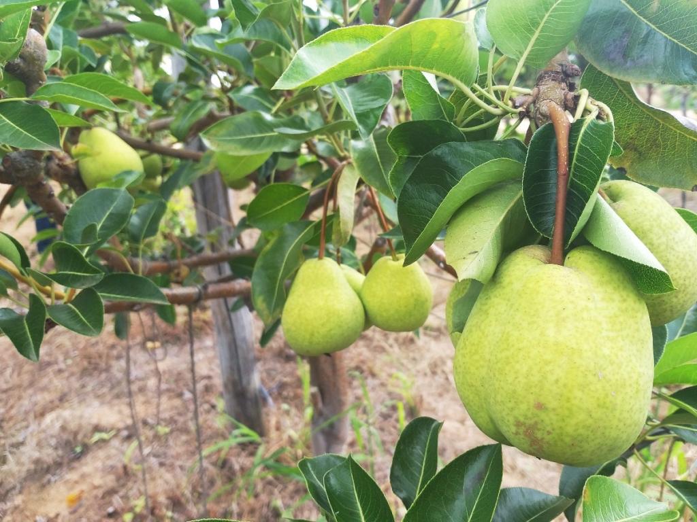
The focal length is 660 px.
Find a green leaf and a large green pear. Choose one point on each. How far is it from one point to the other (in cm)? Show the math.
Green leaf: at (386, 53), depth ≈ 28.7 cm
Large green pear: at (559, 356), depth ≈ 27.4 cm
Difference in the image plane ≈ 14.8 cm
Depth difference = 28.7 - 27.4 = 1.3 cm
Distance = √(difference in the image plane² + depth difference²) = √(14.8² + 1.3²) = 14.9 cm
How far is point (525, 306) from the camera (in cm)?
28.6
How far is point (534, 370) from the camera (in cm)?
27.5
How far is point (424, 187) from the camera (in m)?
0.32
